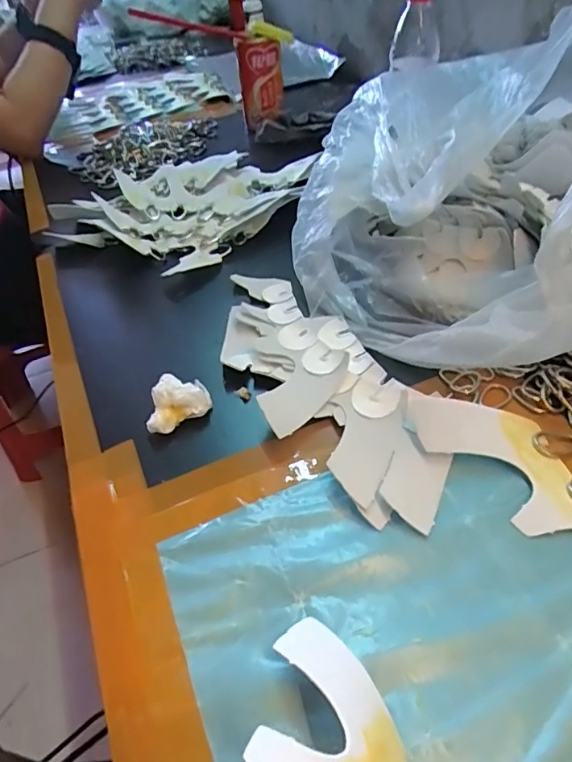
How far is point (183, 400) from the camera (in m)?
0.360
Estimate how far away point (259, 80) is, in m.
0.703
